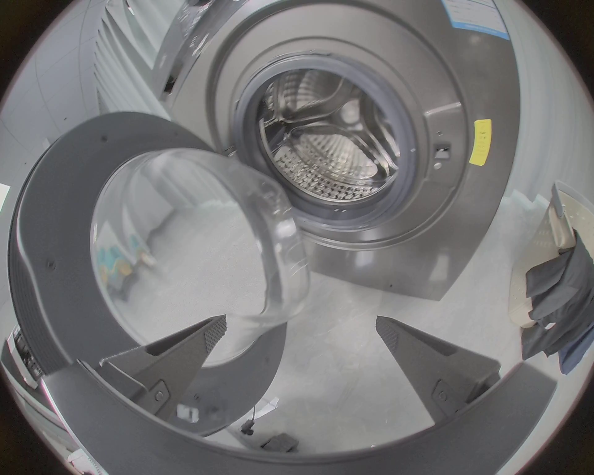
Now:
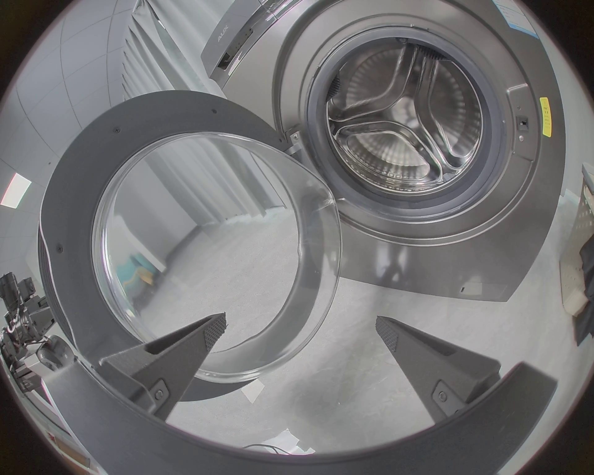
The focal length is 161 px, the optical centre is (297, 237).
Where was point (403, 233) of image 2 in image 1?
[329, 237]
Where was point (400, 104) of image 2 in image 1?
[348, 106]
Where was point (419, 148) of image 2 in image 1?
[366, 150]
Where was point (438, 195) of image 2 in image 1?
[357, 208]
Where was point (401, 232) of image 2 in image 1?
[328, 236]
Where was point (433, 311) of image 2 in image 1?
[368, 300]
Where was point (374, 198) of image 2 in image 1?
[303, 206]
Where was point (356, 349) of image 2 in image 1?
[301, 328]
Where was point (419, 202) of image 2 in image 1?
[340, 213]
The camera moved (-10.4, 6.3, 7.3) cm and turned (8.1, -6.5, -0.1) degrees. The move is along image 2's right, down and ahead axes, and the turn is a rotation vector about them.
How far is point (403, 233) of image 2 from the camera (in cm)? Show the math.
Same point in image 1: (329, 237)
Lens distortion: too large to triangulate
Depth by eye ≈ 30.9 cm
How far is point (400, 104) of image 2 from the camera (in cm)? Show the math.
Same point in image 1: (348, 106)
Lens distortion: too large to triangulate
Depth by eye ≈ 33.5 cm
